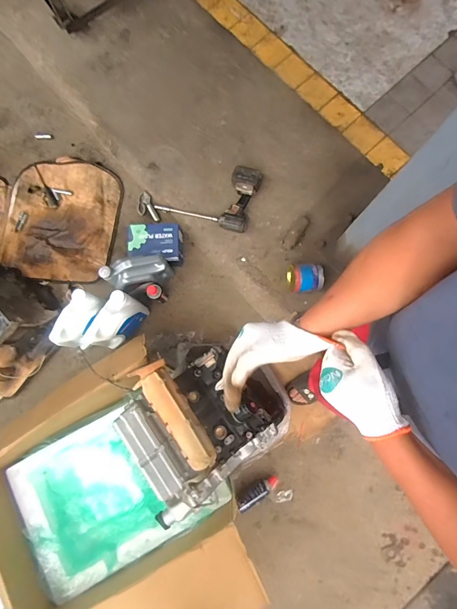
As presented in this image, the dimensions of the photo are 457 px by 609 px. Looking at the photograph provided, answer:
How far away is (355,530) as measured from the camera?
136.9 centimetres

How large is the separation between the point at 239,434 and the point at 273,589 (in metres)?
0.69

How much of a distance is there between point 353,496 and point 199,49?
216.0 centimetres

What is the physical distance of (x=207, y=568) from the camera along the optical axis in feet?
3.34

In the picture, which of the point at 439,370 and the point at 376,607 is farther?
the point at 376,607

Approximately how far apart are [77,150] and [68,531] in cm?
160.7

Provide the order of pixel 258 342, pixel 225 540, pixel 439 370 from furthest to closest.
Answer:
pixel 225 540
pixel 258 342
pixel 439 370

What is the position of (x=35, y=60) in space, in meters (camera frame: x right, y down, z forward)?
(-0.958, -1.214, 1.689)

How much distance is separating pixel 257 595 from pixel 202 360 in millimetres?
733

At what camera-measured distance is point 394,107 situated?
158.0 centimetres

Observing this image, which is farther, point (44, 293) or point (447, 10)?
point (447, 10)

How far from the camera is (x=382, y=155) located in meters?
1.56

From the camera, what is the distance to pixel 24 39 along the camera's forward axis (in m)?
1.71

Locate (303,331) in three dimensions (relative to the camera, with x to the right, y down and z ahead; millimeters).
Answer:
(108, 39, 485)

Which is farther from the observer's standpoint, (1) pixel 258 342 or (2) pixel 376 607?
(2) pixel 376 607

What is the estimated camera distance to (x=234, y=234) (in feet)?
4.83

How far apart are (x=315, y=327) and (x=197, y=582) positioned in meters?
0.99

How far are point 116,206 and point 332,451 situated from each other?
4.738 ft

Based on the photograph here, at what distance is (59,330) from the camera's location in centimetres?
123.9

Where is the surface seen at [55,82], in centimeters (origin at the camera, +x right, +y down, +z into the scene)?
(-84.5, -108.7, 166.1)

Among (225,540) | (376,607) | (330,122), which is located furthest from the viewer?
(330,122)

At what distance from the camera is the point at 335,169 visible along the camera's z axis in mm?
1525

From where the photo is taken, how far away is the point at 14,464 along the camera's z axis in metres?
1.16
